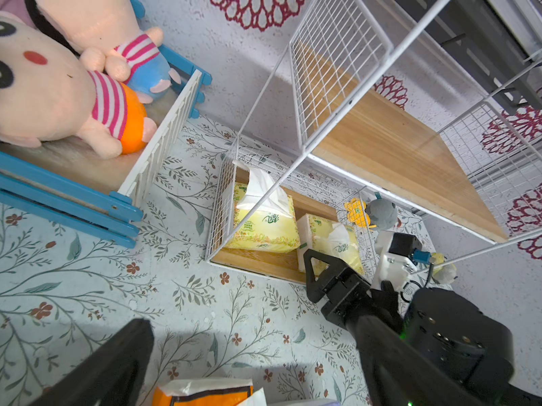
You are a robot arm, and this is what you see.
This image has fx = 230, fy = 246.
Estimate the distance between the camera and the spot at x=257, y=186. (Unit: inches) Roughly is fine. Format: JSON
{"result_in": 13}

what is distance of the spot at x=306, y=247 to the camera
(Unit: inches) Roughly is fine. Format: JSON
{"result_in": 16}

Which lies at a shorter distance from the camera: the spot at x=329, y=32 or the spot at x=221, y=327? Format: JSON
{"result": "spot at x=329, y=32"}

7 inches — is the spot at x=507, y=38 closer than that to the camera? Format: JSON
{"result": false}

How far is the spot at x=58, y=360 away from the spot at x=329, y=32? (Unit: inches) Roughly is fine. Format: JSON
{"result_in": 15}

